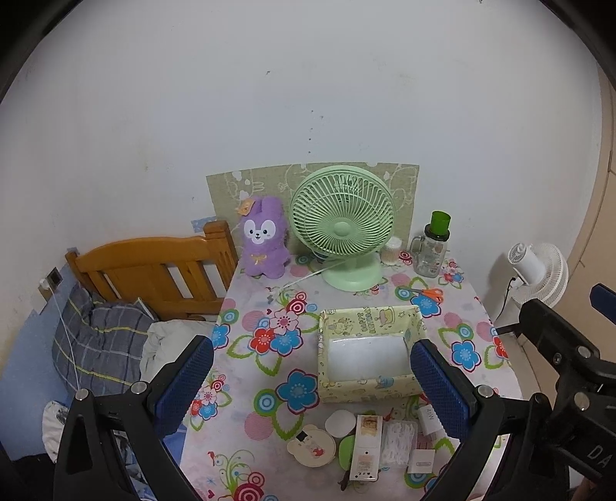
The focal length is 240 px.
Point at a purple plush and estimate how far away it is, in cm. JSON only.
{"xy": [266, 254], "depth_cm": 63.2}
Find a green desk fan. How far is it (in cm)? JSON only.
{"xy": [341, 211], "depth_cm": 42.4}
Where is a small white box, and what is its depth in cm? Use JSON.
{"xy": [422, 458], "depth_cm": 26.5}
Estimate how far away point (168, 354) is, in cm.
53.8
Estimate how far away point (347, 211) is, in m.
0.423
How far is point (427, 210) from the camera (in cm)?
65.5
